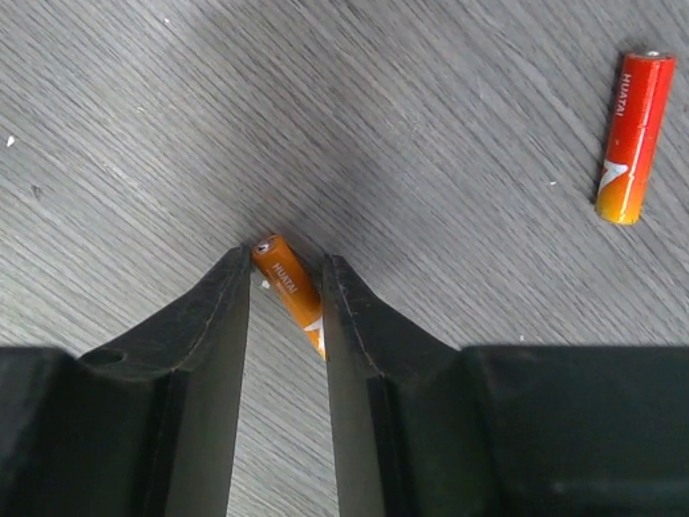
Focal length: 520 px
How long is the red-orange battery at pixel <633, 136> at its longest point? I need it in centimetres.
4.3
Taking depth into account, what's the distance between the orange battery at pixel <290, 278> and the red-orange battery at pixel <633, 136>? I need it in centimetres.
9.3
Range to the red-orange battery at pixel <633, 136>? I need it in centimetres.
12.4
